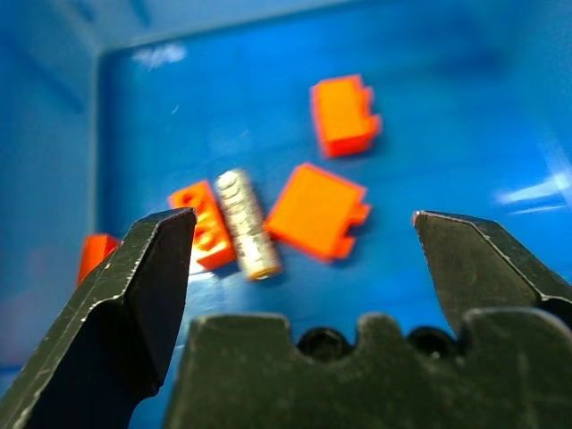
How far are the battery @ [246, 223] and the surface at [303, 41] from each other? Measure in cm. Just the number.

11.4

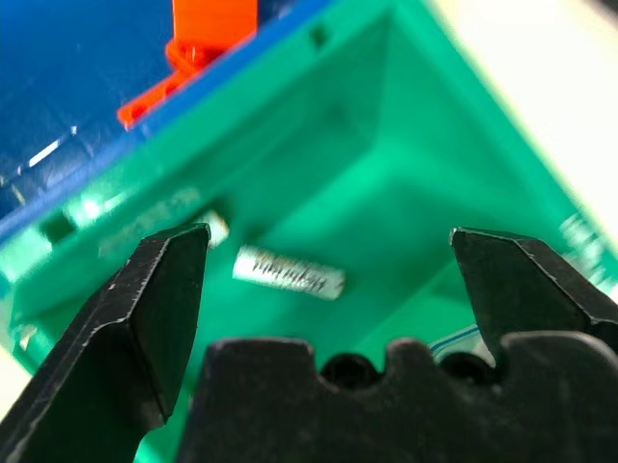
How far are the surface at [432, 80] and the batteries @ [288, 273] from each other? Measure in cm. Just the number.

10.2

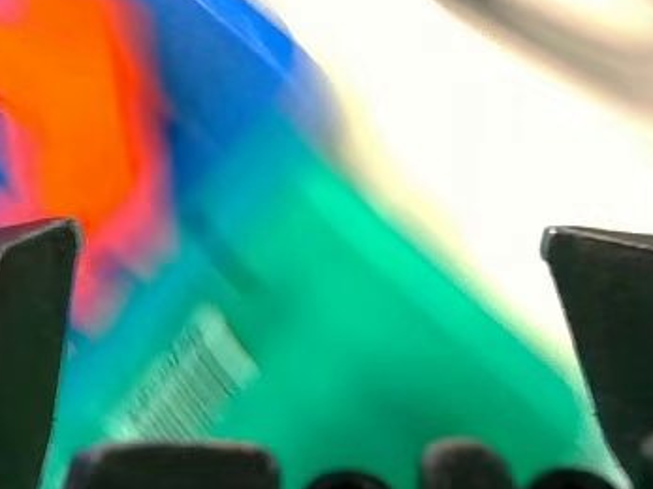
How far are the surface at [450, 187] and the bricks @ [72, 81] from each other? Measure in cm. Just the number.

12.4

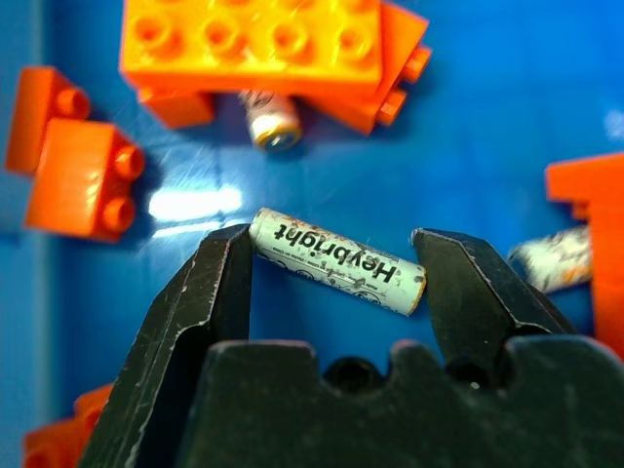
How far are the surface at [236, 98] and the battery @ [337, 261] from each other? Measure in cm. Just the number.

6.0

